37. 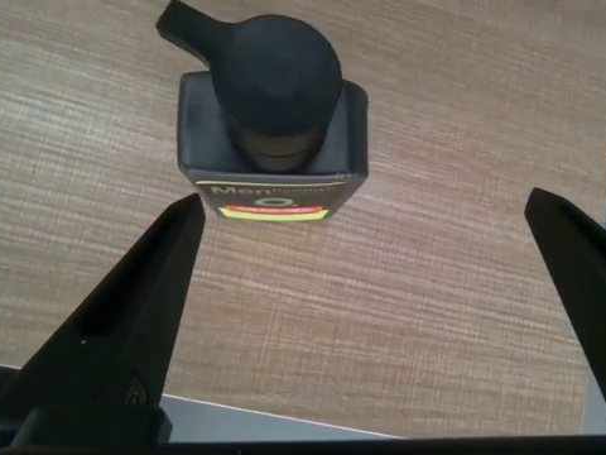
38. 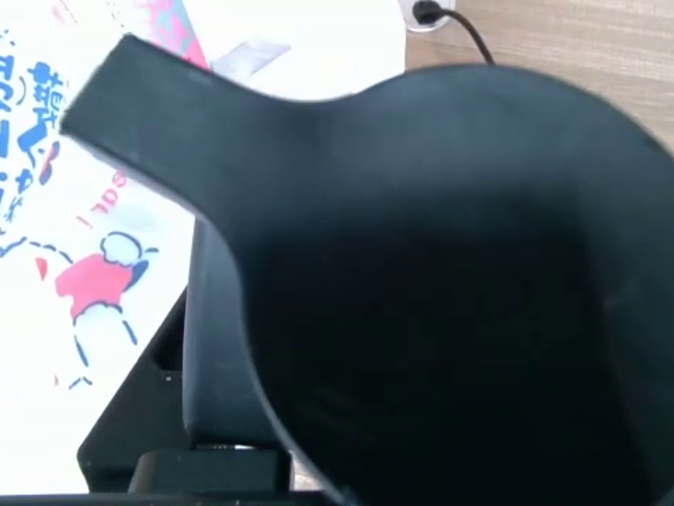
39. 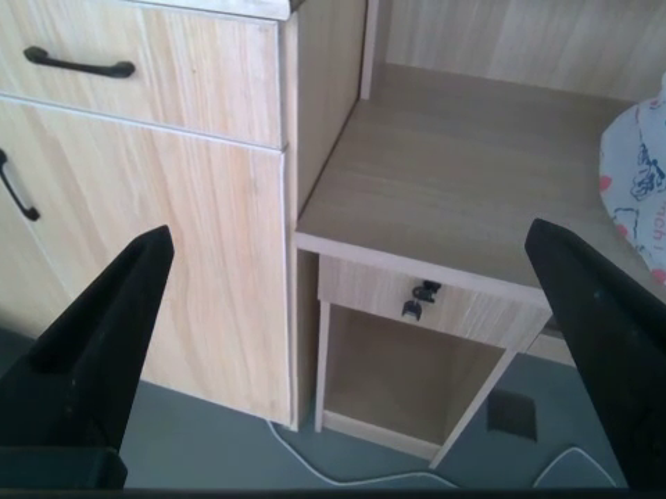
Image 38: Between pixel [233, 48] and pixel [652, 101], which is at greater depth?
Pixel [652, 101], it's more distant.
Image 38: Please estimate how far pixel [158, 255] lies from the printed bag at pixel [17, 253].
I'd say 0.078 m.
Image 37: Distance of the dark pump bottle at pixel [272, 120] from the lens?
That's 0.102 m.
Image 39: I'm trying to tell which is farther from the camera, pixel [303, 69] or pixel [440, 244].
It would be pixel [440, 244].
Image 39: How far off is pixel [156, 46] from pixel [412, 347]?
0.834 m or so.
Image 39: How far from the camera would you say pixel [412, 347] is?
I'd estimate 1.054 m.
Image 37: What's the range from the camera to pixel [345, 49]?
It's roughly 0.241 m from the lens.
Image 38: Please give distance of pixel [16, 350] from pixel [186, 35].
About 0.205 m apart.
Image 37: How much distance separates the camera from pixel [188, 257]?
Depth: 0.110 m.
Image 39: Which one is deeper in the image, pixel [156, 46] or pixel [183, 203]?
That would be pixel [183, 203].
